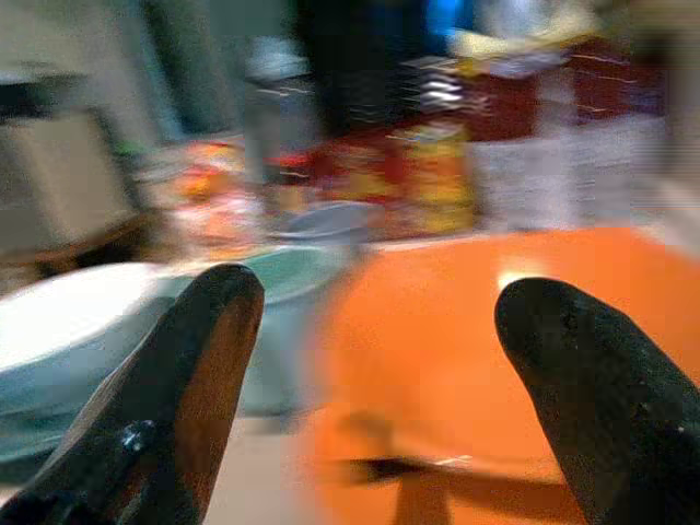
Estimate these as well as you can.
Question: Report the point-to-point distance between the spot at column 492, row 164 and the spot at column 581, row 382.
A) 200 millimetres B) 730 millimetres C) 382 millimetres
Answer: C

Question: The spot at column 597, row 397 — depth?
A) 68 millimetres B) 40 millimetres
Answer: A

Question: Of the spot at column 673, row 383 and the spot at column 585, row 161, which lies nearer to the camera?
A) the spot at column 585, row 161 B) the spot at column 673, row 383
Answer: B

Question: depth of the spot at column 492, row 164
A) 1125 millimetres B) 691 millimetres C) 261 millimetres D) 425 millimetres
Answer: D

Question: Camera distance of the spot at column 663, row 474?
A) 27 millimetres B) 116 millimetres C) 56 millimetres
Answer: C

Question: What depth would a depth sensor at the camera report for the spot at column 581, row 382?
A) 148 millimetres B) 72 millimetres
Answer: B

